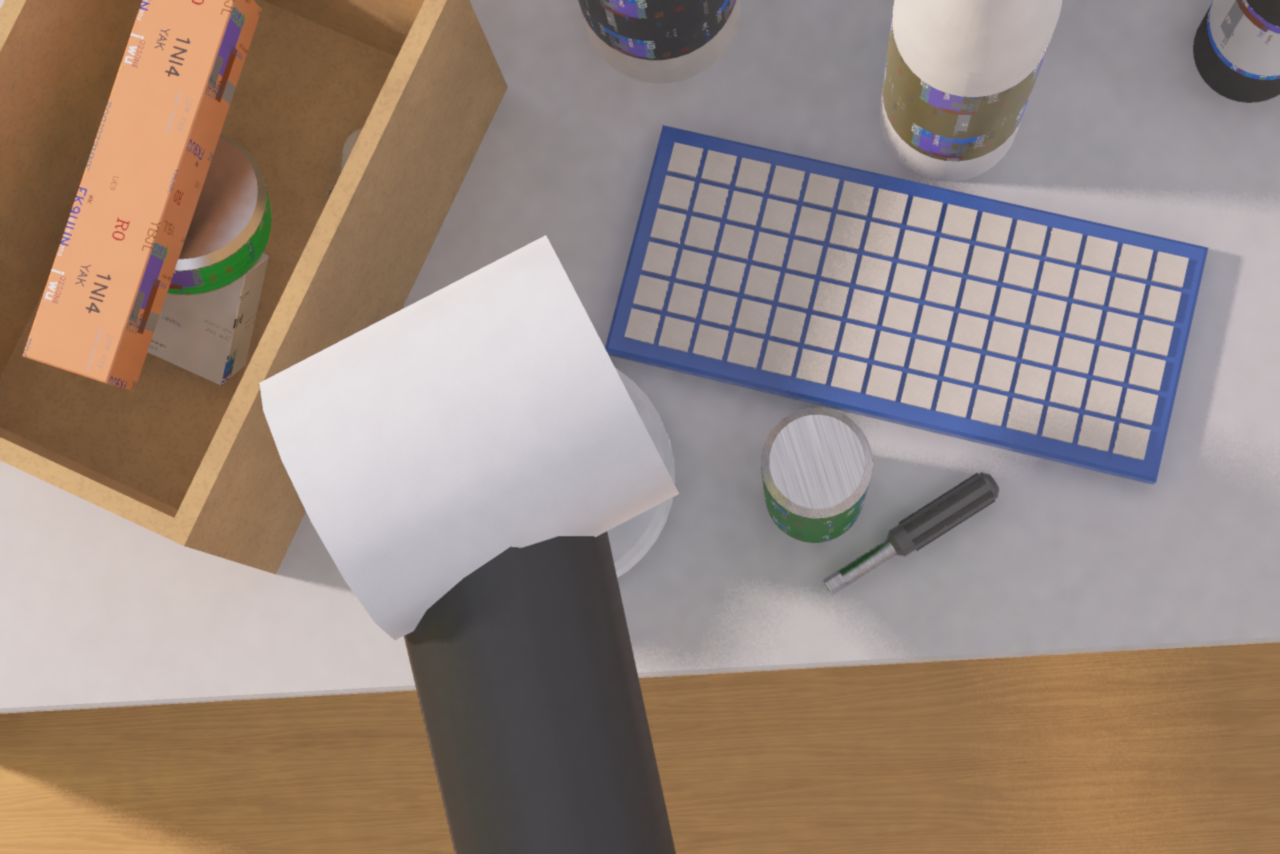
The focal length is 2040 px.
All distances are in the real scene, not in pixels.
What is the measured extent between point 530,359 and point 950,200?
1.694 feet

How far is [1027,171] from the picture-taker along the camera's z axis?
1115mm

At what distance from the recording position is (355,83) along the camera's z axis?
114.9 centimetres

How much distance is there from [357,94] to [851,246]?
0.955 ft

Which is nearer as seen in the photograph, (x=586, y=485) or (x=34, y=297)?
(x=586, y=485)

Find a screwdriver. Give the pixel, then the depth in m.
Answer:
(921,527), 1.074 m

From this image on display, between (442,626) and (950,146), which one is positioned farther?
(950,146)

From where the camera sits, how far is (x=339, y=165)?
3.747ft

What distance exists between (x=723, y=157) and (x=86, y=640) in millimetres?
436

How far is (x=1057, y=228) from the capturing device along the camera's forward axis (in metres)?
1.095

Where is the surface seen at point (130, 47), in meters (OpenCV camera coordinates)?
(-0.249, -0.185, 0.998)

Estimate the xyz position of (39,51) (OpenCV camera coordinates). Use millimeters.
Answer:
(-302, -189, 1026)

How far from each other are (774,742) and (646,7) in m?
0.920

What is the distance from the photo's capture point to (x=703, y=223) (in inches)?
43.59

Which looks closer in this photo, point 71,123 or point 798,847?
point 71,123

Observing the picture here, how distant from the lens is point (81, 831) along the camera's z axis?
1826 mm

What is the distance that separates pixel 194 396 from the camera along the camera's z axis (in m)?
1.128

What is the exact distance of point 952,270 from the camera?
43.05 inches
